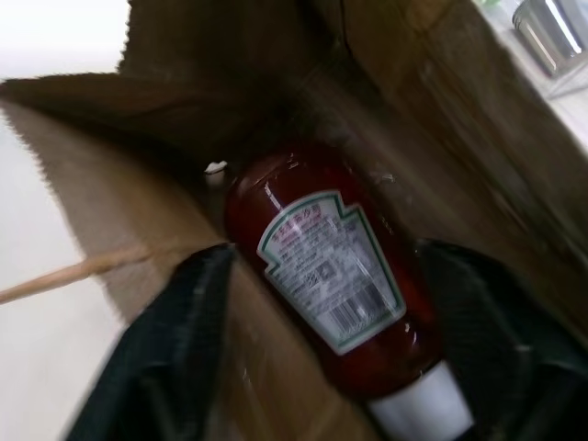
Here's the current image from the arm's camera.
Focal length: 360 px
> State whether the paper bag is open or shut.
open
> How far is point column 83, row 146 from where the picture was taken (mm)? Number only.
97
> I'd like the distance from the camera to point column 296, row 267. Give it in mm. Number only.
125
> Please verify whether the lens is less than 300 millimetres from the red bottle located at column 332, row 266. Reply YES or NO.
YES
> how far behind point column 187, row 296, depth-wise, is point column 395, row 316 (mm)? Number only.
48
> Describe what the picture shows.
A red bottle with a white cap and a printed label lies in a brown paper bag, with the dark gripper fingers reaching in around it.
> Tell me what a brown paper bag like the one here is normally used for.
carrying items such as groceries
